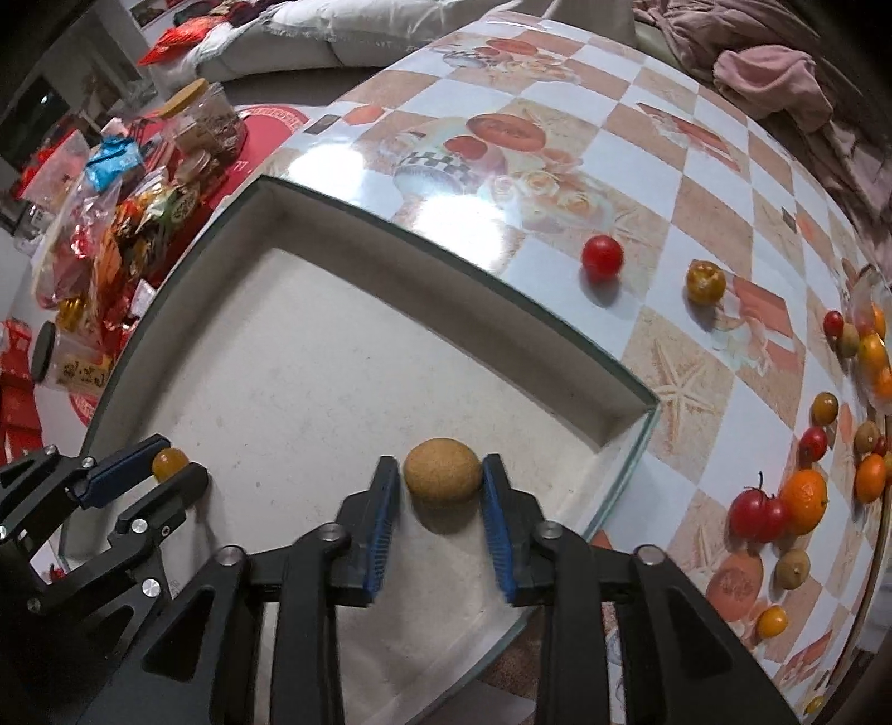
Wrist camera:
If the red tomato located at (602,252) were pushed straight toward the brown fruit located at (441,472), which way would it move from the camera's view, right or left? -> left
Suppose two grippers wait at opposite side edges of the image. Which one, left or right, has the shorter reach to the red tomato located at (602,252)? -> right
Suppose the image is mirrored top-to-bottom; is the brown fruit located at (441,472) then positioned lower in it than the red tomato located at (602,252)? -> no
